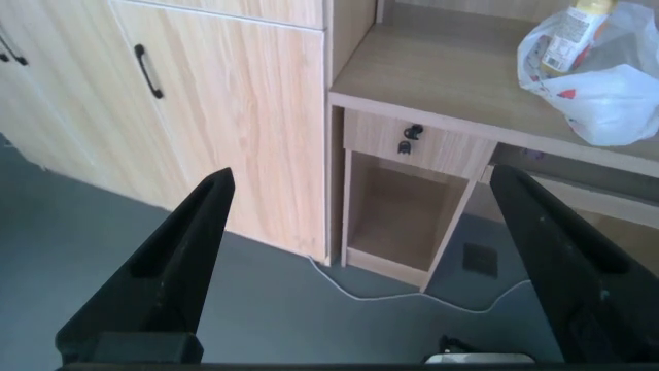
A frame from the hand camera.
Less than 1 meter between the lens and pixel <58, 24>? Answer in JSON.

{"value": true}

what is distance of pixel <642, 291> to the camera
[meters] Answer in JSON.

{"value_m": 0.077}

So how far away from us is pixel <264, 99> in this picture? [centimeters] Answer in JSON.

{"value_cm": 66.7}

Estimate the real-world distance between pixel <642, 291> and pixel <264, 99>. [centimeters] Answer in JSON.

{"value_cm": 65.5}

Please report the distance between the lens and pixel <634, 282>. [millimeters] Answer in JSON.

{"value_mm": 78}

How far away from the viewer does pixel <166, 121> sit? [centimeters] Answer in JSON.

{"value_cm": 80.9}

